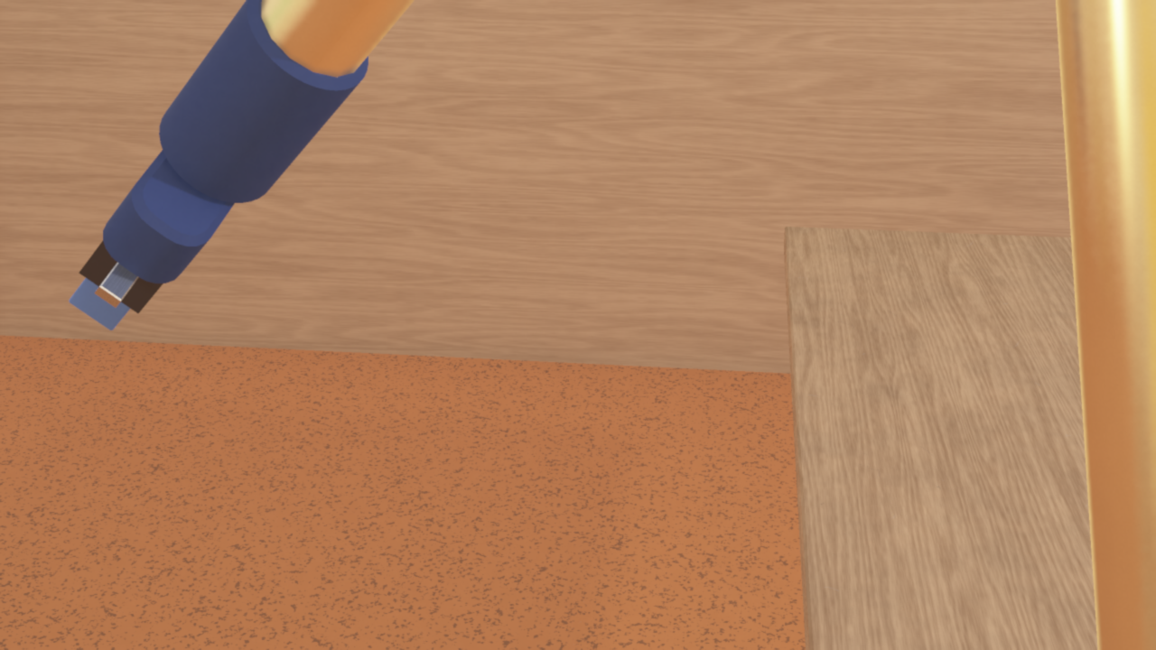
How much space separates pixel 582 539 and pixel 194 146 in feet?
7.331

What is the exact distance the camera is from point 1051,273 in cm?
151.3

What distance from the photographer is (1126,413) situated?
428mm

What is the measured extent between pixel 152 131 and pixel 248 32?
10.232ft

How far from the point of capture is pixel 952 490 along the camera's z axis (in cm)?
104.3

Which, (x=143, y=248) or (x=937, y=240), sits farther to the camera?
(x=937, y=240)

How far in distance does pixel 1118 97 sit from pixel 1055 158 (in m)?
2.995

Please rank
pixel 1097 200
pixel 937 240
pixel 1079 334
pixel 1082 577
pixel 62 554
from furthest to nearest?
pixel 62 554
pixel 937 240
pixel 1082 577
pixel 1079 334
pixel 1097 200

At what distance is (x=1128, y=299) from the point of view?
417 mm

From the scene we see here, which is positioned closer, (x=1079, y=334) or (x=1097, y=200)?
(x=1097, y=200)

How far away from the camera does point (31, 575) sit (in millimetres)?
2574

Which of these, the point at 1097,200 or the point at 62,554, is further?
the point at 62,554

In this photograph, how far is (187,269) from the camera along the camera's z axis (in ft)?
11.722

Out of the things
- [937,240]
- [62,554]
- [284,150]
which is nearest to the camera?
[284,150]

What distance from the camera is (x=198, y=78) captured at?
1.719 ft

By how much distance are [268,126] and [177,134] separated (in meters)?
0.042

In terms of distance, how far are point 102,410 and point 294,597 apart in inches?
39.09

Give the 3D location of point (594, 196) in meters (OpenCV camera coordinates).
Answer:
(0.040, -0.306, 3.385)

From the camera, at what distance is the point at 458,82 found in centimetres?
332.7

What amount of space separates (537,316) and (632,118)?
21.58 inches

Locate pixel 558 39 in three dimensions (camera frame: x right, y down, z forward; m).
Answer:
(-0.044, -0.654, 3.265)

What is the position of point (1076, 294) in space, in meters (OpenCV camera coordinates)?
(0.153, -0.009, 0.439)

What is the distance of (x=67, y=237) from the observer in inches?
140.95
